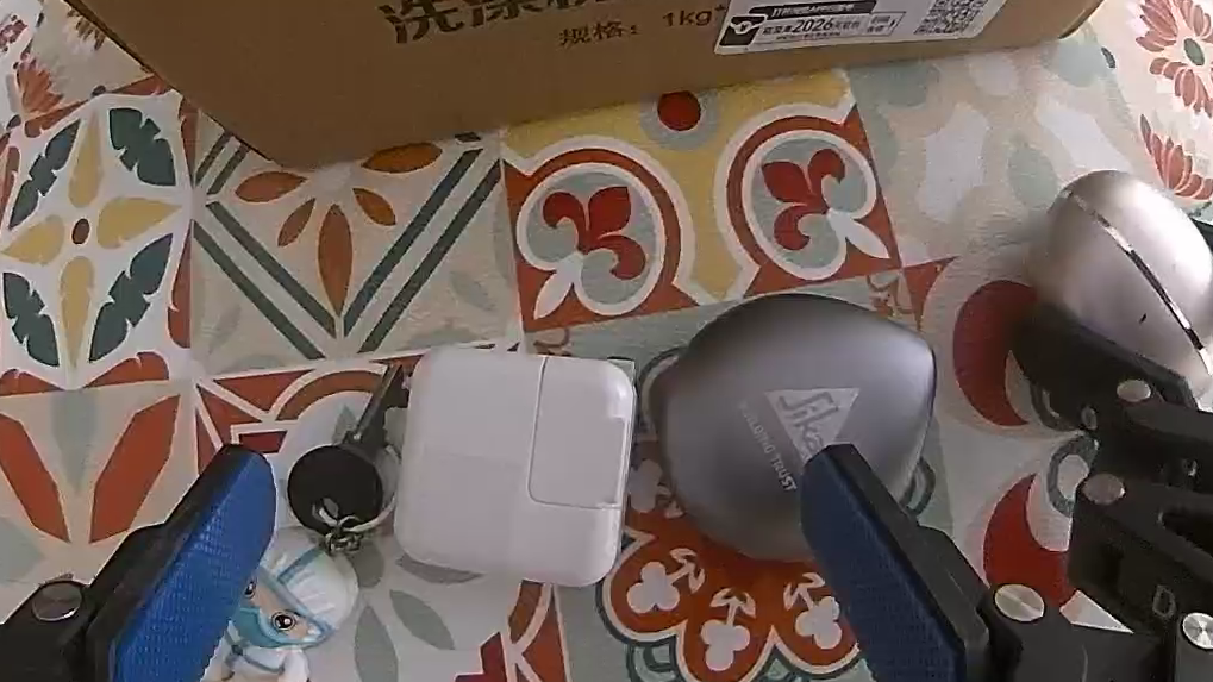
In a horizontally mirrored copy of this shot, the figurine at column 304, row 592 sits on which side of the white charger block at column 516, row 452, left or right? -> right
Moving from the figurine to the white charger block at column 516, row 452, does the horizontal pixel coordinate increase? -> yes
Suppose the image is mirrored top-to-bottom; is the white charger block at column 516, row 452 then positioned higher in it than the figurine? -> no
